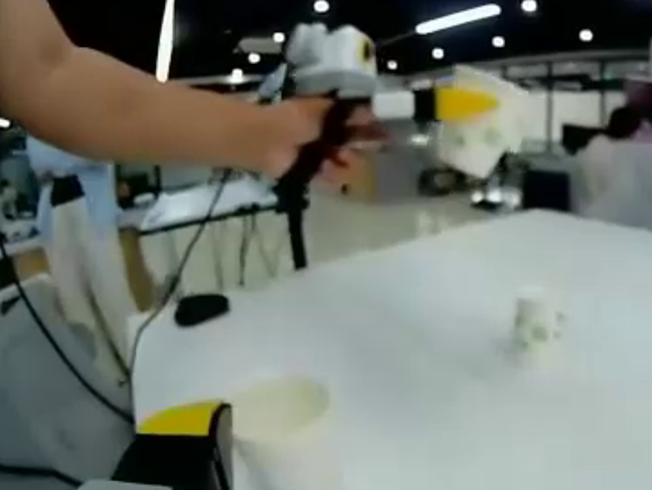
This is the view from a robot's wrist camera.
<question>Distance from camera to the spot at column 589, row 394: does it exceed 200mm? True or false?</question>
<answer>True</answer>
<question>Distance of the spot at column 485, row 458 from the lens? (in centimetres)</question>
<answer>26.3cm</answer>
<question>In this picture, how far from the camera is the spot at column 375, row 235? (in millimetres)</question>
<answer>4074mm</answer>
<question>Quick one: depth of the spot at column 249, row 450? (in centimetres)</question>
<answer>20.3cm</answer>
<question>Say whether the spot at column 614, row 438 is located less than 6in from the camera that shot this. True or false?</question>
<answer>False</answer>
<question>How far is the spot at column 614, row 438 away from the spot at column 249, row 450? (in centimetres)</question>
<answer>29.7cm</answer>
